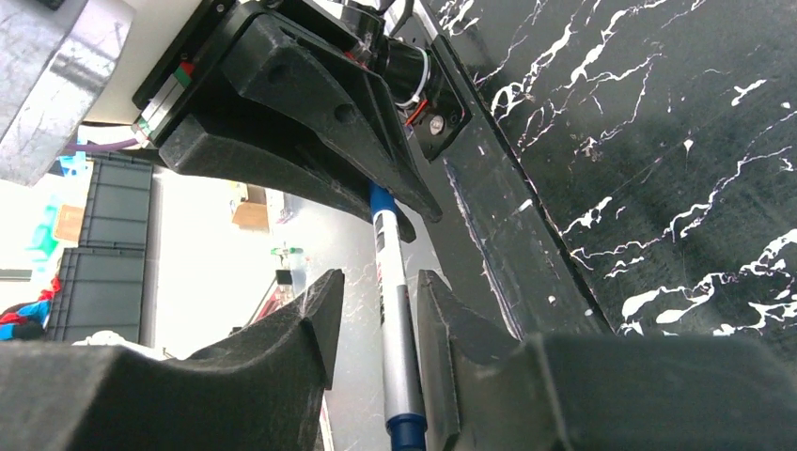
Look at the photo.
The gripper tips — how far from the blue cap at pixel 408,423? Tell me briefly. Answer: The distance separating the blue cap at pixel 408,423 from the fingertips is 5.9cm.
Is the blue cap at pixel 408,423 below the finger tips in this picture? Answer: Yes.
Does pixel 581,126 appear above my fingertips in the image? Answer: Yes.
